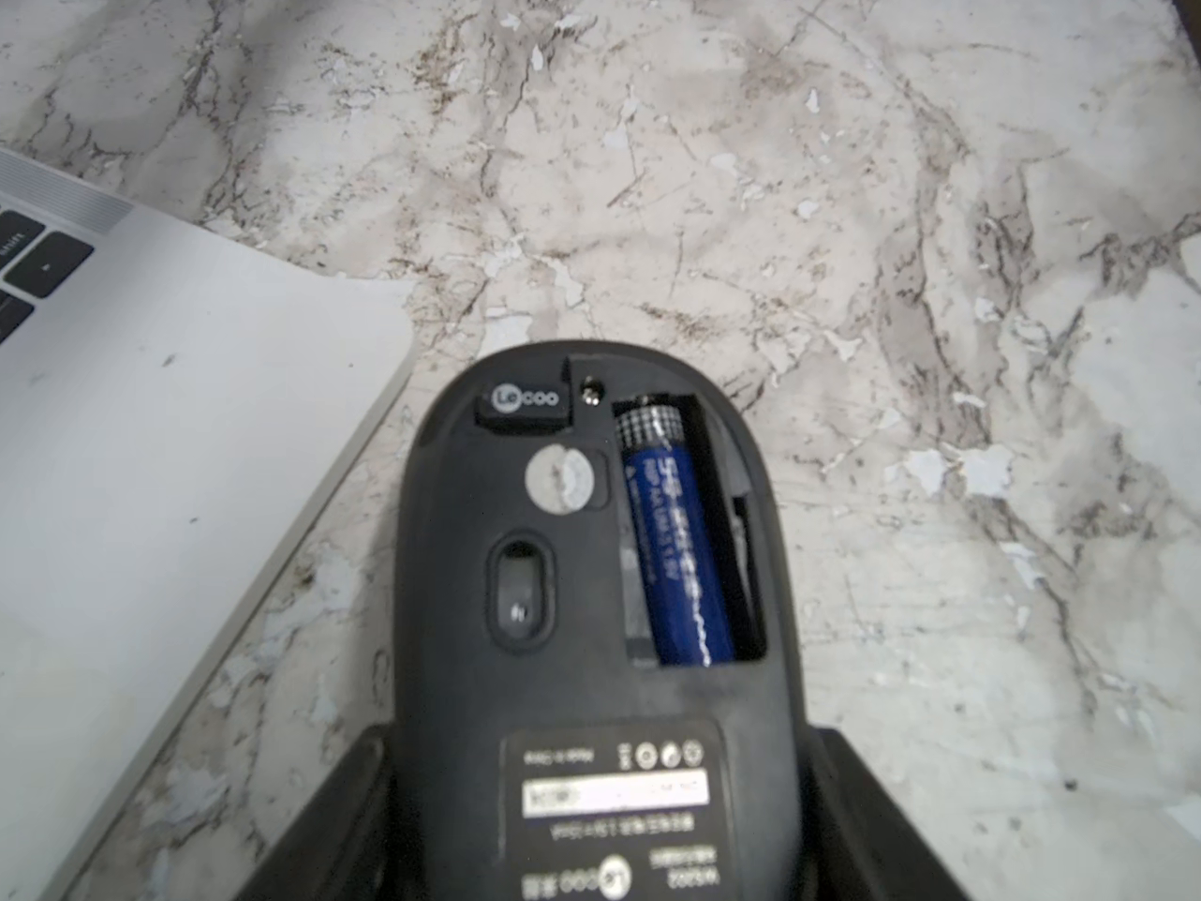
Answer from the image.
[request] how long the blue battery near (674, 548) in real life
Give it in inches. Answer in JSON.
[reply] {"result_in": 1.4}
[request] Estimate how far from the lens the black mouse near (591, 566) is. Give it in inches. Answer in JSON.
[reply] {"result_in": 3.4}
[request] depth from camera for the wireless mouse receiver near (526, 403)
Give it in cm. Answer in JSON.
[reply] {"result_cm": 9.6}
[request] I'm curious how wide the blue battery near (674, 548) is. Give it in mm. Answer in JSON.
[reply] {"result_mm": 10}
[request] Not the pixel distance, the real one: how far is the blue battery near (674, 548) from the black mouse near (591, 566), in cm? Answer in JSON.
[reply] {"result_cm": 1.2}
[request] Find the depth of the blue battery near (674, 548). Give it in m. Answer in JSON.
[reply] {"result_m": 0.088}
